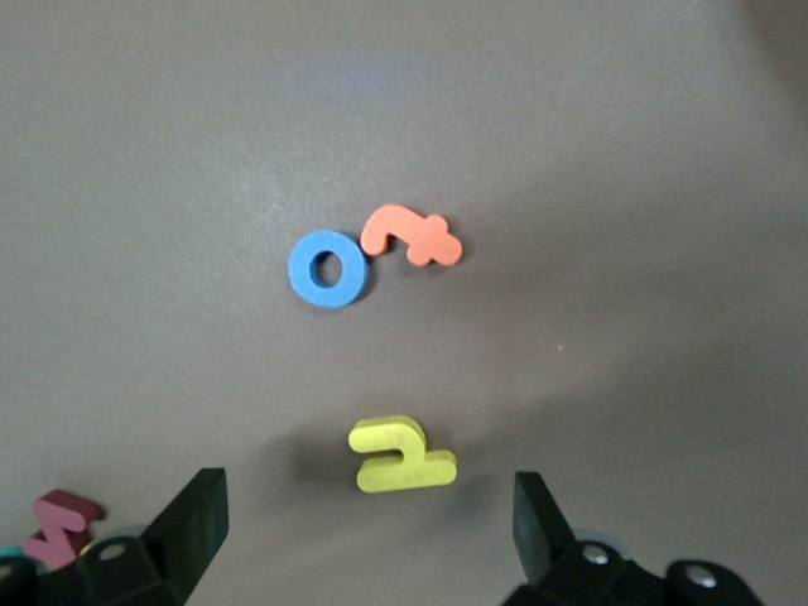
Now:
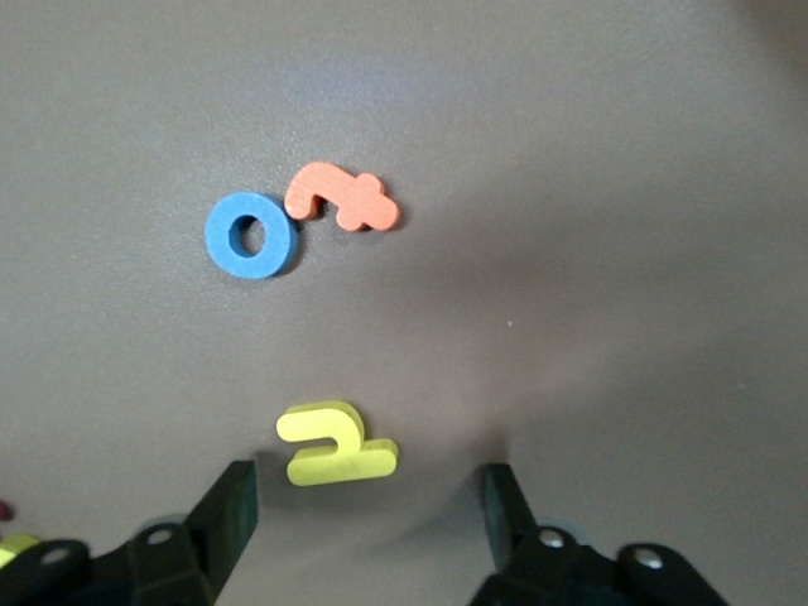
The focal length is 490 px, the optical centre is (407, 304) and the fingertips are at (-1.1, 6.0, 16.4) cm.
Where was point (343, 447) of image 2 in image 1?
[408, 458]
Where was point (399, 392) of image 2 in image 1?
[458, 408]
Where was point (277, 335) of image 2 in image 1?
[348, 356]
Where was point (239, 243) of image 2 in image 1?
[316, 274]
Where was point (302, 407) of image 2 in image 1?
[370, 421]
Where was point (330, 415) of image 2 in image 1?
[396, 429]
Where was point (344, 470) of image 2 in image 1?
[408, 478]
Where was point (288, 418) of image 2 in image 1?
[358, 431]
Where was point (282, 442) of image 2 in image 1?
[352, 453]
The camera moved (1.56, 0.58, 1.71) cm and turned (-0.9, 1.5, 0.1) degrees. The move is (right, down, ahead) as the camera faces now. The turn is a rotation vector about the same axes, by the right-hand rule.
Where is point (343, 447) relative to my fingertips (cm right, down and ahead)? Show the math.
In image 1: (408, 458)
Lens distortion: small
Corrected for the turn = (408, 458) rotated by (0.9, -1.5, -0.1) degrees = (395, 450)
Parallax in x = 395 - 343 = 52 px
Pixels from centre = 395 - 407 = -12 px
Depth = (focal length * move right - pixels from centre * move ahead) / parallax = (490 * 1.56 - (-12) * 1.71) / 52 = (764.4 - (-20.52)) / 52 = 784.92 / 52 = 15.1 cm
Right of the camera = (x - centre x) * depth / focal length = (343 - 407) * 15.1 / 490 = -2.0 cm
Down from the camera = (y - centre y) * depth / focal length = (447 - 304) * 15.1 / 490 = 4.4 cm
Offset = (right, down, depth) - fingertips = (-2.0, 4.4, 15.1) - (-1.1, 6.0, 16.4) = (-0.9, -1.6, -1.3) cm
If I closed now, would that point be between the fingertips? maybe
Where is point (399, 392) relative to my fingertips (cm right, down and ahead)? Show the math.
In image 1: (458, 408)
Lens distortion: small
Corrected for the turn = (458, 408) rotated by (0.9, -1.5, -0.1) degrees = (445, 400)
Parallax in x = 445 - 399 = 46 px
Pixels from centre = 445 - 407 = 38 px
Depth = (focal length * move right - pixels from centre * move ahead) / parallax = (490 * 1.56 - 38 * 1.71) / 46 = (764.4 - 64.98) / 46 = 699.42 / 46 = 15.2 cm
Right of the camera = (x - centre x) * depth / focal length = (399 - 407) * 15.2 / 490 = -0.2 cm
Down from the camera = (y - centre y) * depth / focal length = (392 - 304) * 15.2 / 490 = 2.7 cm
Offset = (right, down, depth) - fingertips = (-0.2, 2.7, 15.2) - (-1.1, 6.0, 16.4) = (0.9, -3.3, -1.2) cm
If I closed now, would that point be between the fingertips? no
